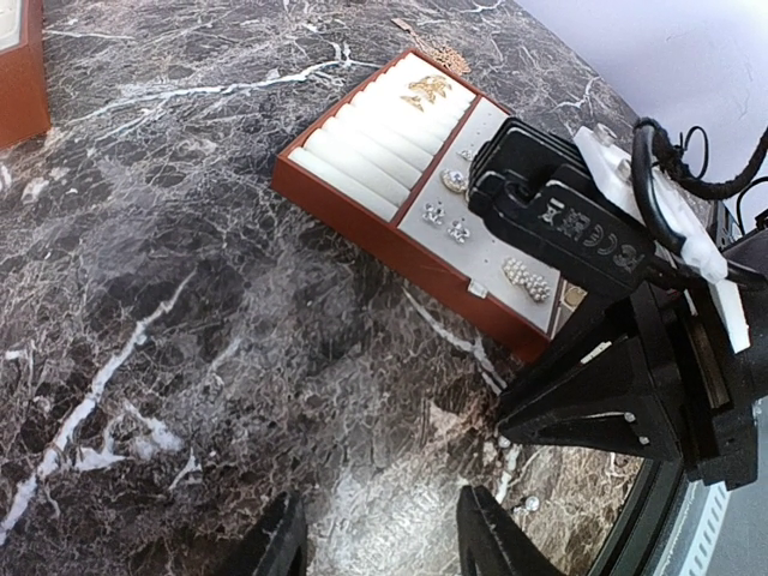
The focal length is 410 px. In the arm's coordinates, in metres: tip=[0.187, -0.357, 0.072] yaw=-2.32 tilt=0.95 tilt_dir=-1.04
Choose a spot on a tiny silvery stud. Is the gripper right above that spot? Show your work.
Tiny silvery stud: at (433, 215)
Where the gripper would land: (325, 499)
Error right in the picture ≈ 0.042 m
Error up in the picture ≈ 0.124 m
Picture right, in the arm's axes = (cos(yaw), sin(yaw)) = (cos(-2.32), sin(-2.32)) = (-0.681, -0.732)
Picture up, in the arm's axes = (-sin(yaw), cos(yaw)) = (0.732, -0.681)
Move = error right × picture right + error up × picture up = 0.042 × (-0.681, -0.732) + 0.124 × (0.732, -0.681) = (0.062, -0.115) m
Goal = tip + move = (0.187, -0.357) + (0.062, -0.115) = (0.249, -0.472) m
Distance to move = √(0.062² + (-0.115)²) = 0.131 m
Lined up (within 0.02 m)? 0.131 ≥ 0.02, so no
